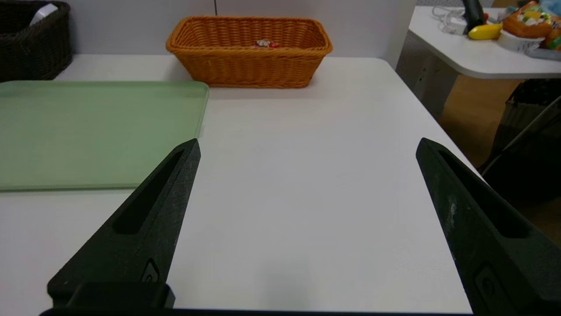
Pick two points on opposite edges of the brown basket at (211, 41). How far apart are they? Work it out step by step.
Physical size ≈ 26.3 cm
Edges: (168, 50), (326, 53)
Apparent size = √((326 − 168)² + (53 − 50)²) = 158 px
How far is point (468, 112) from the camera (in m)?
1.813
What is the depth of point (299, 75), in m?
0.527
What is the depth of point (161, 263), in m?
0.081
